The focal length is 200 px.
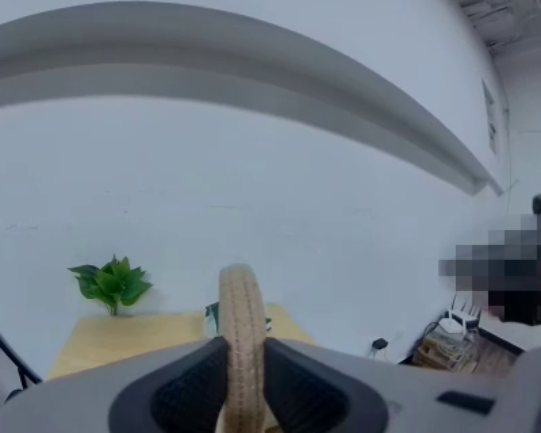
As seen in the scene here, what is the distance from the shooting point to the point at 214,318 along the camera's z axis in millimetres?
413

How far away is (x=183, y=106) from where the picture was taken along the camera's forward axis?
0.48 meters

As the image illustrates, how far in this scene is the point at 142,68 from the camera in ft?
1.38

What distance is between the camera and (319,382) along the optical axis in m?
0.06

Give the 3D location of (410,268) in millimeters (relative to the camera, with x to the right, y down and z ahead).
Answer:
(757, 261, 983)

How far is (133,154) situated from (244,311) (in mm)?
515

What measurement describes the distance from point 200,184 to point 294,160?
0.29 meters

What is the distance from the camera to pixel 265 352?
9.4 centimetres

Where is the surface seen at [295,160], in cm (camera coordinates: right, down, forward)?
(7.8, -17.4, 62.9)

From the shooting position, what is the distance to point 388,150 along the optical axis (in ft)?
2.64

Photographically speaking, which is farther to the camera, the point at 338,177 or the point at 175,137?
the point at 338,177

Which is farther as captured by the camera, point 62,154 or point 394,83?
point 394,83

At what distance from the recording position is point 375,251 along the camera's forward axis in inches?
32.76

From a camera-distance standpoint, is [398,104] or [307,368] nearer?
[307,368]

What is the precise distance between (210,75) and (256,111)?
164 millimetres

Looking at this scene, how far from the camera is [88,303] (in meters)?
0.41

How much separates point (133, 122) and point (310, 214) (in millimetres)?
579

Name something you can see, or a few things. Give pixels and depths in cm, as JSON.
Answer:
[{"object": "lid", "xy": [242, 353], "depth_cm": 9.3}]
